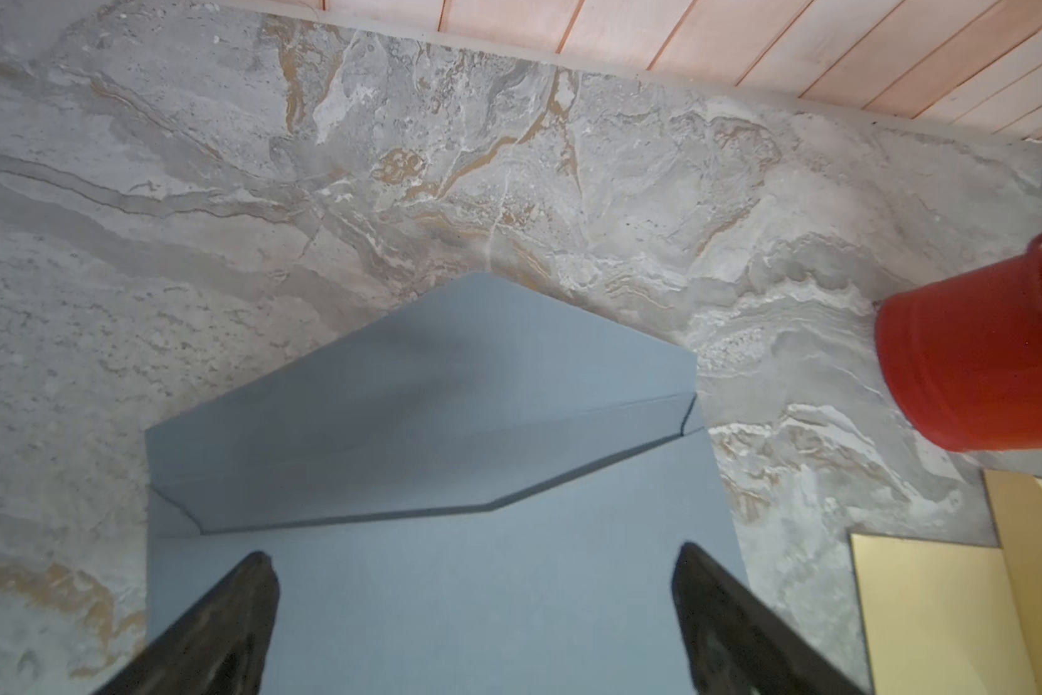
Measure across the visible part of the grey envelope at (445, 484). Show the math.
Physical size: about 21.9 cm
Edge pixels: (151, 487), (720, 482)
Apparent size = sqrt((720 - 151)^2 + (487 - 482)^2) = 569 px
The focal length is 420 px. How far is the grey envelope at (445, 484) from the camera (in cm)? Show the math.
Depth = focal length * physical size / apparent size = 420 * 21.9 / 569 = 16.2 cm
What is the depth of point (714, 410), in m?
0.200
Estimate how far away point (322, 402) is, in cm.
15.3
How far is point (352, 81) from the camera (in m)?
0.196
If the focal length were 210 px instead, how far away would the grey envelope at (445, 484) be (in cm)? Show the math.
Depth = focal length * physical size / apparent size = 210 * 21.9 / 569 = 8.1 cm
